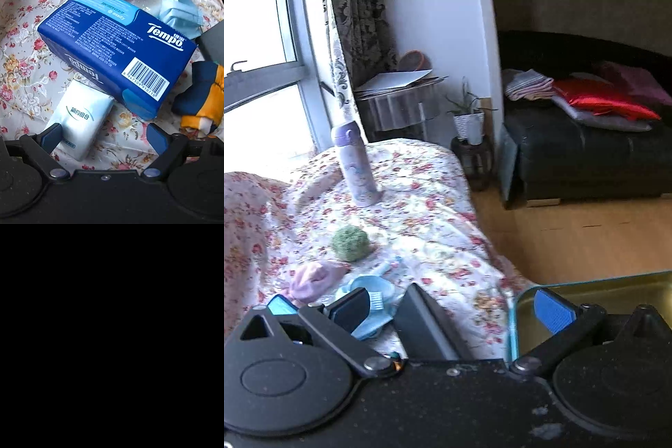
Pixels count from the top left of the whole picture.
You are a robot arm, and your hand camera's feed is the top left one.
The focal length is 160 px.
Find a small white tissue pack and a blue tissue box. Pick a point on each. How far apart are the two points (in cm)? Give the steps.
Small white tissue pack: pixel (81, 118), depth: about 14.5 cm
Blue tissue box: pixel (115, 49), depth: about 14.2 cm
Difference across the image: about 7.0 cm
Depth difference = 14.5 - 14.2 = 0.3 cm
Total distance = sqrt(difference across the image^2 + depth difference^2) = sqrt(7.0^2 + 0.3^2) = 7.0 cm
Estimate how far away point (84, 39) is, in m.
0.146
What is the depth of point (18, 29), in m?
0.230
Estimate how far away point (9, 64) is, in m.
0.206
